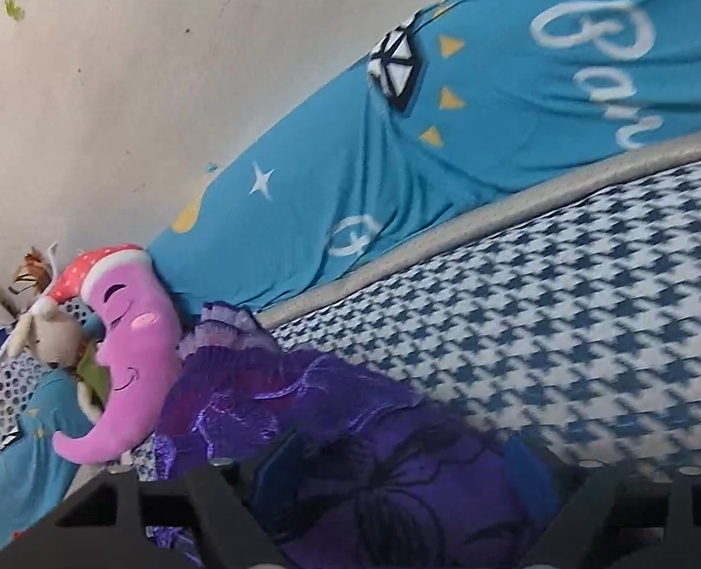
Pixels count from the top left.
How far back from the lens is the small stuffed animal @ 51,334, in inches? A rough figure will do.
That's 25 in.
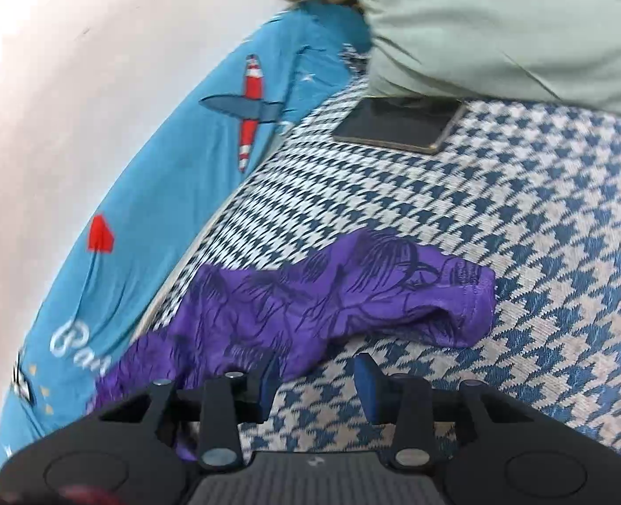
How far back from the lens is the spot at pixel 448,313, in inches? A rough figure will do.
That's 6 in.
